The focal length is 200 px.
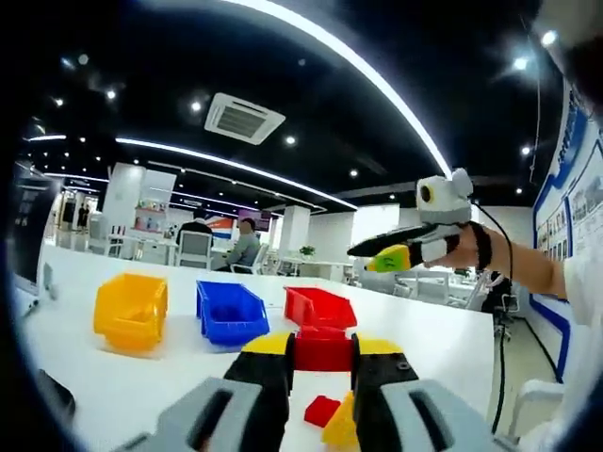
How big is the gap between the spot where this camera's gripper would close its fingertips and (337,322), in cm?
30.5

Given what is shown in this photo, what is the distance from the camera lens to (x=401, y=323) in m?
0.520

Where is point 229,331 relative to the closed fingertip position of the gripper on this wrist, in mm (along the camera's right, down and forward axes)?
(-135, 91, 150)

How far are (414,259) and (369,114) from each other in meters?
2.685

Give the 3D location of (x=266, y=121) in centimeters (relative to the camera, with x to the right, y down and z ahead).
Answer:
(-62.1, -153.1, 209.8)

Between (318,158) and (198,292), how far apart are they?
3681 millimetres

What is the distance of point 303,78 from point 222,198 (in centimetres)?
454.0

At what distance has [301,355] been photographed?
3.73 inches

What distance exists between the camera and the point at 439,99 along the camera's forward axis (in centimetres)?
150.8

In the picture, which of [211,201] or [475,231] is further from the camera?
[211,201]

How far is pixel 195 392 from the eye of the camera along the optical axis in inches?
1.71

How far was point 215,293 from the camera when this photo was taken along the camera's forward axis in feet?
1.304

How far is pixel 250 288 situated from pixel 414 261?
2.266ft

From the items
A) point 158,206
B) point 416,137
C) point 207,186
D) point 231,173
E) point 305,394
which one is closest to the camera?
point 305,394

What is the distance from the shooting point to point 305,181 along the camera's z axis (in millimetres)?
4717

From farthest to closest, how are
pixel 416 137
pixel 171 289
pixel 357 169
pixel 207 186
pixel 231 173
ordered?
pixel 207 186, pixel 231 173, pixel 357 169, pixel 416 137, pixel 171 289

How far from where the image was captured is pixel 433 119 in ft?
6.168

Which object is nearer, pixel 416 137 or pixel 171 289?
pixel 171 289

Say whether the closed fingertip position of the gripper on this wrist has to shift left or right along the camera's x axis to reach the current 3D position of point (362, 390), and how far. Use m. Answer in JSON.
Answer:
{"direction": "right", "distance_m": 0.020}

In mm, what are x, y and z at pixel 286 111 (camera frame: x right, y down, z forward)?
(-393, -1794, 2262)

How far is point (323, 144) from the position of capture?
3.085m

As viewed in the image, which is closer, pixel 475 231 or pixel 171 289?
pixel 475 231

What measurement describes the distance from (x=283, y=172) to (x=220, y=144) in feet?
5.409

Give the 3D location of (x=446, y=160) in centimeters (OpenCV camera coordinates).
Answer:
(200.8, -127.3, 238.8)

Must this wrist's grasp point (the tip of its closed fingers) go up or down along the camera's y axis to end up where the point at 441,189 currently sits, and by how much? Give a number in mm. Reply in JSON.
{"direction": "up", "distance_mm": 120}

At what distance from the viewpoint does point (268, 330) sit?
1.051ft

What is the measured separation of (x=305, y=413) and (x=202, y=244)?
2.639 meters
